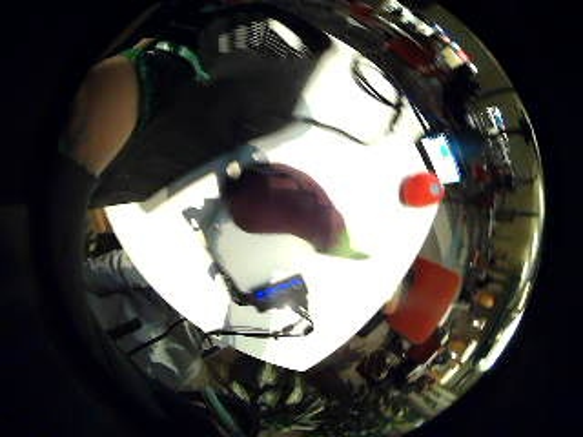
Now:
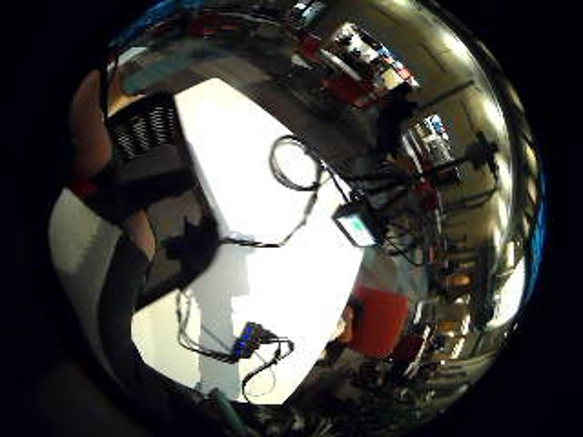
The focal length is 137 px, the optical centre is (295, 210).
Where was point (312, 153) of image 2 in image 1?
[391, 76]
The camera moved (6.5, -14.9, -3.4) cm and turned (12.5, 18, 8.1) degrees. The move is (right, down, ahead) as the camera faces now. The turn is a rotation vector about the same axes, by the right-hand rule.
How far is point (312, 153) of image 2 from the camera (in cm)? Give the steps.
In image 1: (391, 76)
Lens distortion: too large to triangulate
Estimated depth ≈ 35.8 cm
